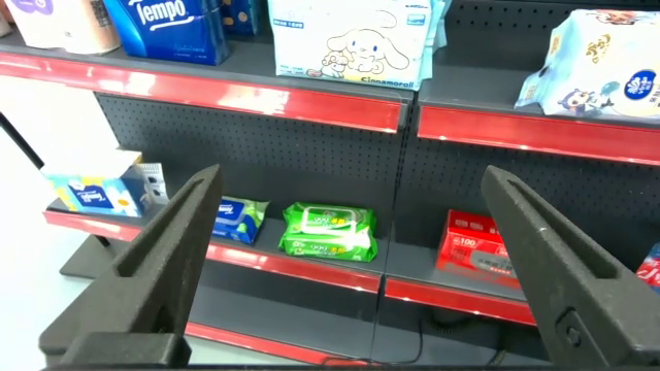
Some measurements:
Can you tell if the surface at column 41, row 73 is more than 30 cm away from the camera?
Yes.
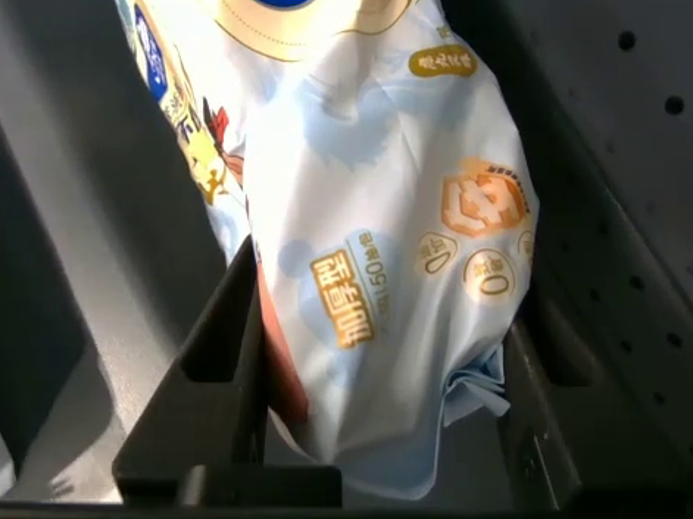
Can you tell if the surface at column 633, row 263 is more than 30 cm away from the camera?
No.
